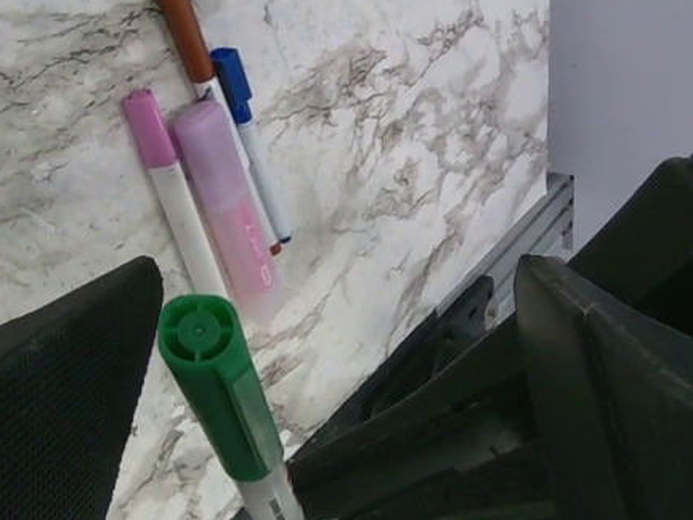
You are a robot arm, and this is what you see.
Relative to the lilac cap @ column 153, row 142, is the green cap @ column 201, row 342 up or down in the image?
down
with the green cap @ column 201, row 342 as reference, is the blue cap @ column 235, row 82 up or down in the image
up
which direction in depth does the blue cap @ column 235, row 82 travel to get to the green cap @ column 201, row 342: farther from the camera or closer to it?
closer
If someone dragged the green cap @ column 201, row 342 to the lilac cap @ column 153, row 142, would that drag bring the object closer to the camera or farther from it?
farther
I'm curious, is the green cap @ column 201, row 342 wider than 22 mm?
Nope
